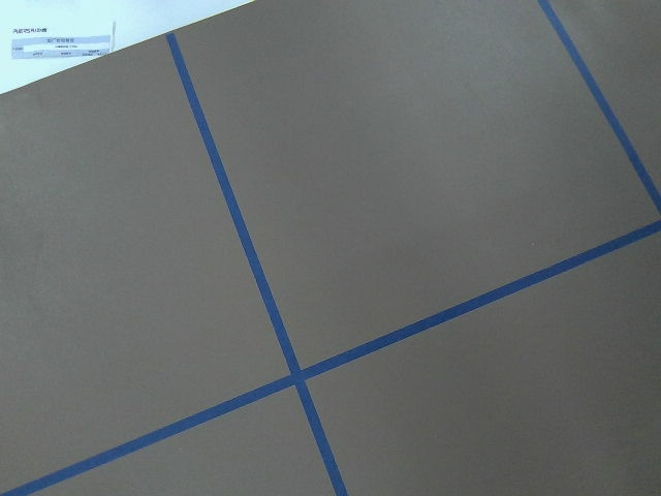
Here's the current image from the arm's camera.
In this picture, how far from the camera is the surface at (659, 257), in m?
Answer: 0.473 meters from the camera.
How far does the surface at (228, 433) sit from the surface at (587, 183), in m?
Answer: roughly 0.433 meters
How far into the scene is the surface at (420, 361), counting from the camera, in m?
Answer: Roughly 0.458 meters.
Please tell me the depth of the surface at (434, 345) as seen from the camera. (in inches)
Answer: 18.1 inches or so.
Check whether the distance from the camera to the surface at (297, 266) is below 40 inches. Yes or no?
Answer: Yes
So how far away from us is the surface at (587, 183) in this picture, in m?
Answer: About 0.491 meters.
